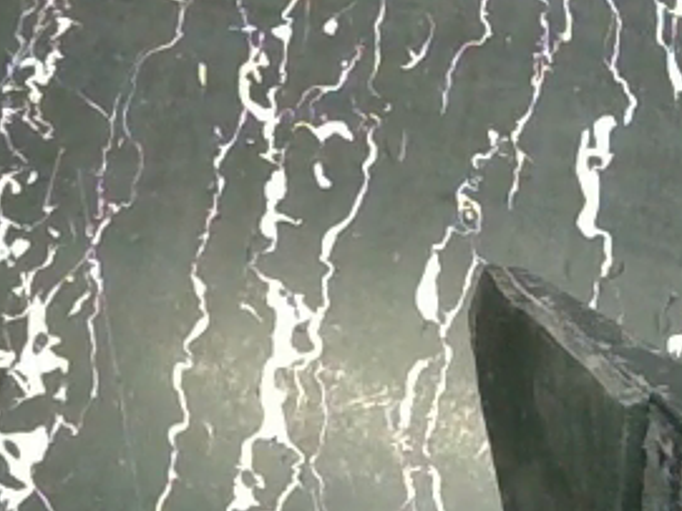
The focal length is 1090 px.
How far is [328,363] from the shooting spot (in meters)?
0.441

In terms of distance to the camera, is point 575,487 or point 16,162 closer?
point 575,487

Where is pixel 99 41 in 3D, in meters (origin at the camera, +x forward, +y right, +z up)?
(0.469, -0.107, 0.094)

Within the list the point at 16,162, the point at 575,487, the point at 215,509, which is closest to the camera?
the point at 575,487

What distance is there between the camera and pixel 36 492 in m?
0.426

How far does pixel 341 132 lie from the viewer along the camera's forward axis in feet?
1.517

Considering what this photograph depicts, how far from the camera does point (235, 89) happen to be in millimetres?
465

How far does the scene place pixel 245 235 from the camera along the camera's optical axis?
451 mm

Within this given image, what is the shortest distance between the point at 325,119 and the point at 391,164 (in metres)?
0.034

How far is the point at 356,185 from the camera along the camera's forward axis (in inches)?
18.00

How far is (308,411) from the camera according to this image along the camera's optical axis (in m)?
0.436

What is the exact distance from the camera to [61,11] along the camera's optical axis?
47.2cm

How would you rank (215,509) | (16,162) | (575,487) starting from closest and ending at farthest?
1. (575,487)
2. (215,509)
3. (16,162)

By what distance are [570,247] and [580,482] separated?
1.144ft

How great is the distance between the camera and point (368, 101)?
18.31 inches

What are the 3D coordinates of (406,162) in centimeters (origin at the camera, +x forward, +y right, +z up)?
(46.0, 2.6, 3.9)

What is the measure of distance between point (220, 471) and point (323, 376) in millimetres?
55

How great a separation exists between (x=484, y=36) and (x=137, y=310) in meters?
0.188

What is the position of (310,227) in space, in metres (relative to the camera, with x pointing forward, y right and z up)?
(0.453, -0.013, 0.012)

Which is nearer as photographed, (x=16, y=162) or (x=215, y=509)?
(x=215, y=509)

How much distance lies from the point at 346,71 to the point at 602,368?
37.2cm

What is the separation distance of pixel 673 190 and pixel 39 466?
0.278m
